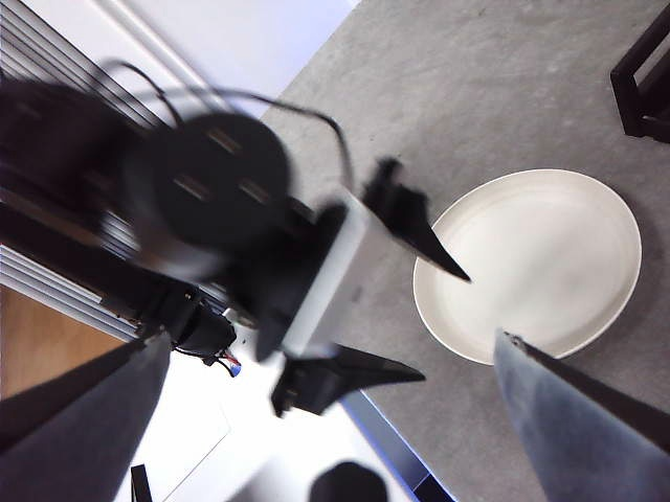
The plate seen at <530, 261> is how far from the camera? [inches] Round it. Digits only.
17

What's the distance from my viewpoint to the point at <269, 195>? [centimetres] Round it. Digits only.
20

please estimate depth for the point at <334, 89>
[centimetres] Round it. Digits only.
82

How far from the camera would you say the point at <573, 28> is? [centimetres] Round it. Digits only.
56

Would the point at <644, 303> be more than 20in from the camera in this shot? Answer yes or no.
no

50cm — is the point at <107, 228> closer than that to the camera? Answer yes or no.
yes

